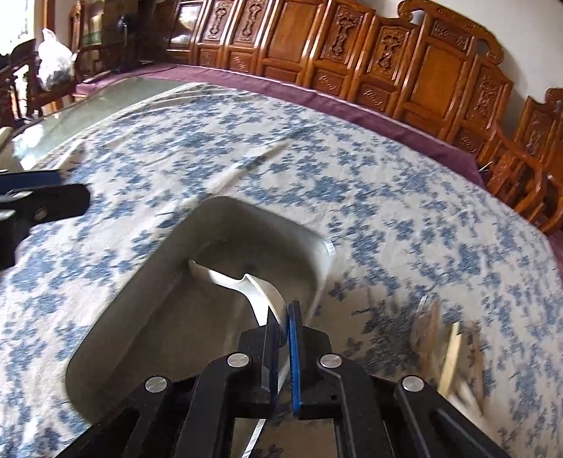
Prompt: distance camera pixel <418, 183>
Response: That's 420 millimeters.

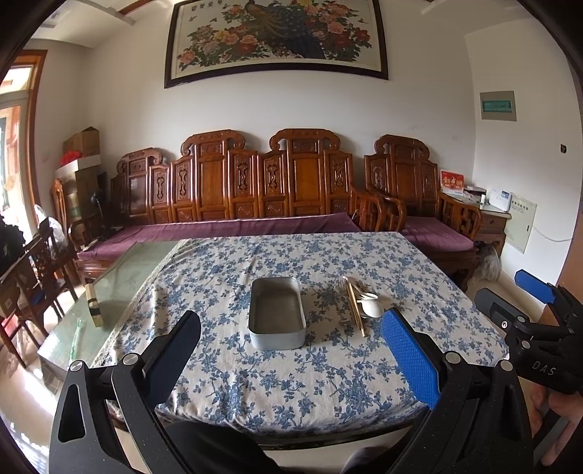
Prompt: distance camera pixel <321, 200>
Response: That's 1617 millimeters.

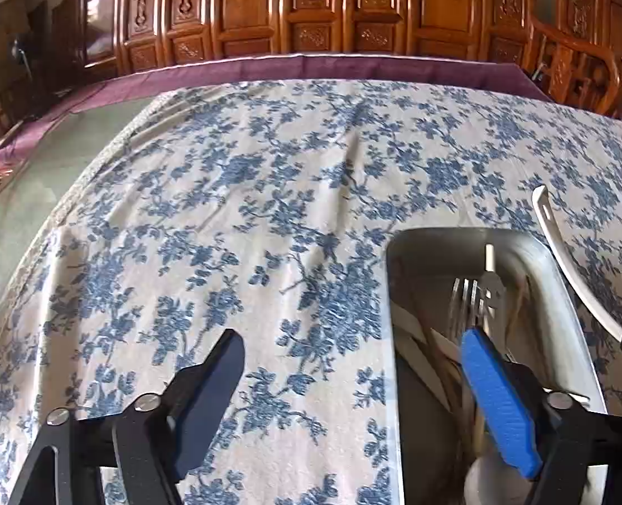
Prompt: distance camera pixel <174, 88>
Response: That's 921 millimeters.

